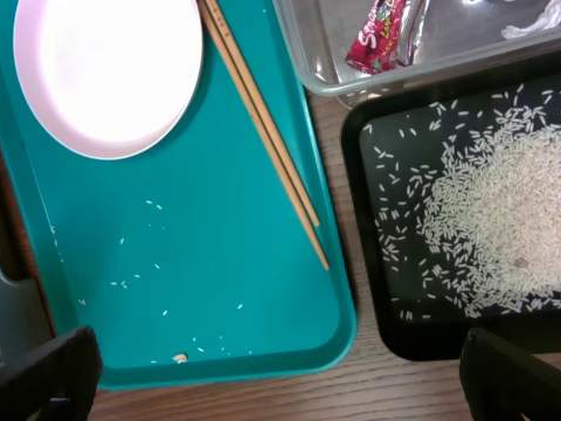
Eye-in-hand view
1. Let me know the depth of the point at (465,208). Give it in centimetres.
27.6 cm
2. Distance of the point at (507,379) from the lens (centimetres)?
7.6 cm
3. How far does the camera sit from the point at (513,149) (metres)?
0.262 m
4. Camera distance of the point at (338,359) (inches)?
12.1 in
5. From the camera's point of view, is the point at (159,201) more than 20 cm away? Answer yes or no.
yes
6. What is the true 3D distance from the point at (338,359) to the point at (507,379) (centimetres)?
24.7 cm
